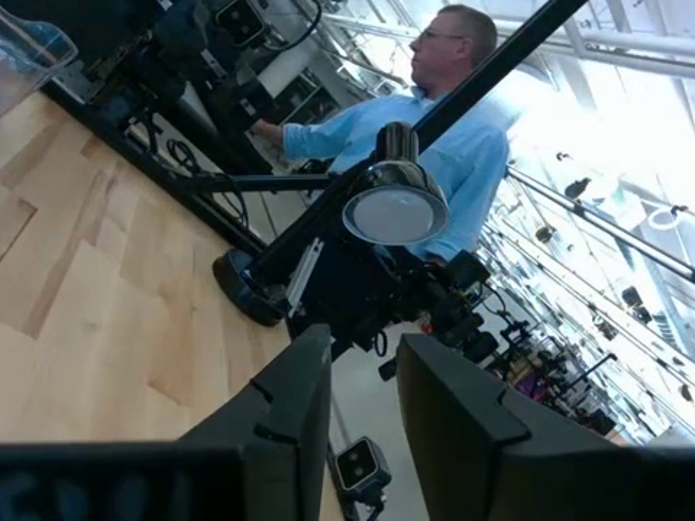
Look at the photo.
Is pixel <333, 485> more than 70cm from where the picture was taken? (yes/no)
No.
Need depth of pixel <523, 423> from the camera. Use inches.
2.5in.
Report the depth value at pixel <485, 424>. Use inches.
2.5in.
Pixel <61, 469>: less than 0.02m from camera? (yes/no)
No.
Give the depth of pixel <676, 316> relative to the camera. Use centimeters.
433.1cm.
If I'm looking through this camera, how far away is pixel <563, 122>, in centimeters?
428.0cm.
